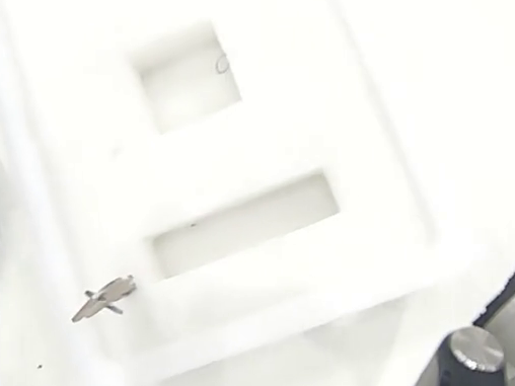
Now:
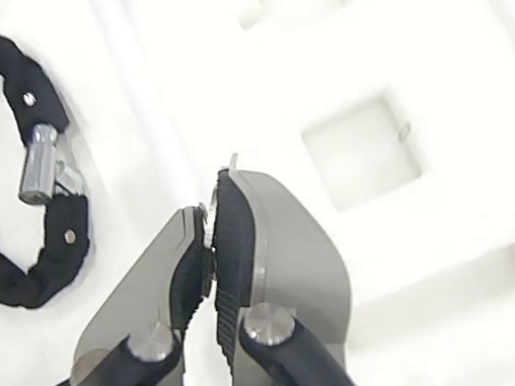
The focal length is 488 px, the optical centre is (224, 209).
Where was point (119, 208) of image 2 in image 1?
[18, 183]
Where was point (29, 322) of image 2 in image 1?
out of view
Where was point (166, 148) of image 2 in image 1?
[59, 115]
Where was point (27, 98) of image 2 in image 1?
out of view
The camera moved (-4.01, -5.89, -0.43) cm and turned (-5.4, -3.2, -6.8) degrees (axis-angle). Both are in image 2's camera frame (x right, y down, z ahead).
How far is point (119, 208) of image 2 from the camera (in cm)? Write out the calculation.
Same point in image 1: (18, 183)
Lens distortion: small
Without the rotation = (18, 183) rotated by (5.4, 3.2, 6.8) degrees = (54, 115)
Disparity in y = 115 − 208 = -93 px
Pixels from centre = 115 − 209 = -94 px
Depth = (focal length × move down − pixels from centre × move ahead) ÷ disparity = (488 × (-5.89) − (-94) × (-0.43)) ÷ (-93) = (-2874.32 − 40.42) ÷ (-93) = -2914.74 ÷ (-93) = 31.3 cm
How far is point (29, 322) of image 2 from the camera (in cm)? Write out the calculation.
Same point in image 1: out of view, so can't triangulate
Depth ≈ 32.6 cm
